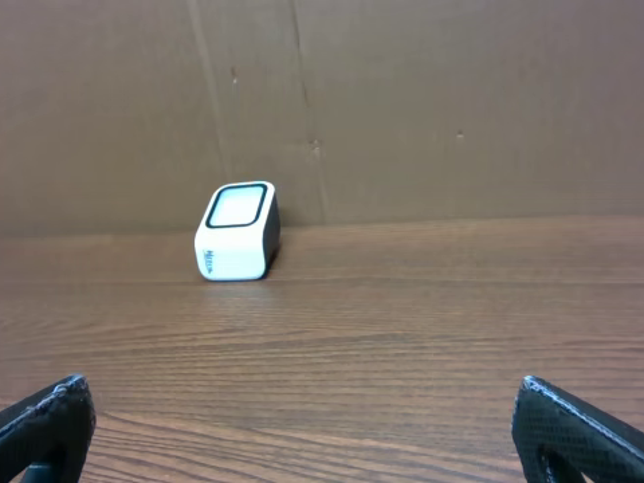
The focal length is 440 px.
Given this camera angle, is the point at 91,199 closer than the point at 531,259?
No

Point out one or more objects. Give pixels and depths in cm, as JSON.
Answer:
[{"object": "brown cardboard wall", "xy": [412, 106], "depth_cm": 57.3}, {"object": "scanner", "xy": [239, 231], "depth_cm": 53.4}]

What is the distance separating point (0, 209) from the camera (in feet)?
2.77

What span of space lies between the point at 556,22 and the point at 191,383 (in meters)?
0.55

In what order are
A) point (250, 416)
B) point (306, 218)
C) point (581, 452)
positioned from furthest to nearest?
point (306, 218)
point (250, 416)
point (581, 452)

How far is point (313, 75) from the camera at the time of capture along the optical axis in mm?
585

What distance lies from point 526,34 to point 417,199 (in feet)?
0.77

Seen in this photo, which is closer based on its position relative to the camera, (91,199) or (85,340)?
(85,340)

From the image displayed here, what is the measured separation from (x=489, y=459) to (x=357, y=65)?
46.9 cm

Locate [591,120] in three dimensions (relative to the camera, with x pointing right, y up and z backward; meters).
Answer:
(0.320, 0.145, -0.531)

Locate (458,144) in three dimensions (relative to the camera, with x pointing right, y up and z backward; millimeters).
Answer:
(178, 128, -579)

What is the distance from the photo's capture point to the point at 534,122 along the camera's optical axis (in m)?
0.55

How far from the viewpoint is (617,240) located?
50.8 cm

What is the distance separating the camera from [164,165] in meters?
0.70

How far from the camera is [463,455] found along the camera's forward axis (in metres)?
0.29

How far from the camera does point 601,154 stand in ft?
1.79

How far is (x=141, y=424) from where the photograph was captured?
34.8 centimetres

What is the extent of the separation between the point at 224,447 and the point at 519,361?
24.2 centimetres
